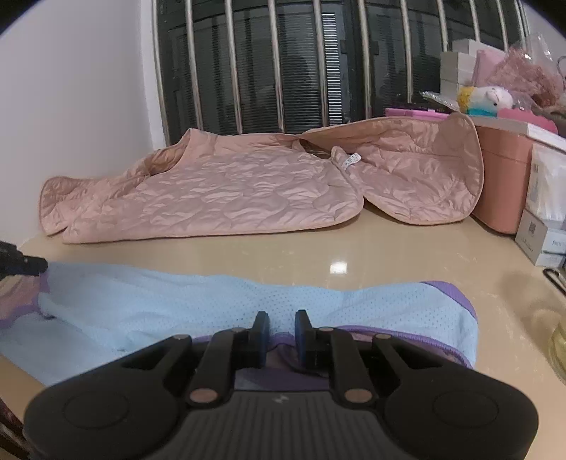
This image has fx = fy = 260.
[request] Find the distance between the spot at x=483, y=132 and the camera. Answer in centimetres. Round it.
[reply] 24 cm
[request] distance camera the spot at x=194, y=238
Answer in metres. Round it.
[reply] 0.30 m
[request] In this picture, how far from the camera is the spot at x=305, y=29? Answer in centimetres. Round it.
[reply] 59 cm
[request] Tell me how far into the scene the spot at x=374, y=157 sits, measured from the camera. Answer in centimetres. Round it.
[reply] 52 cm
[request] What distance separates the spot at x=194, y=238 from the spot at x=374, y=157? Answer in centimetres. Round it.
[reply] 42 cm
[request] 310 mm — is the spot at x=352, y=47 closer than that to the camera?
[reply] Nope
